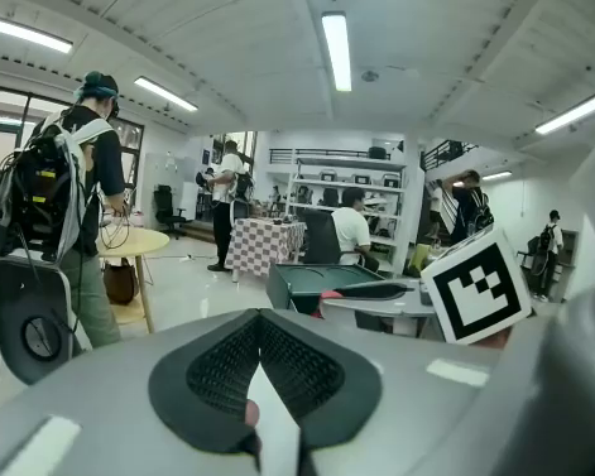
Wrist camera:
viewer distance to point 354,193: 1891 mm
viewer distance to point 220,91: 2544 mm
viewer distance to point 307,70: 2042 mm
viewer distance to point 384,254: 3615 mm
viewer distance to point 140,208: 3271 mm
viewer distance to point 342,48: 1285 mm
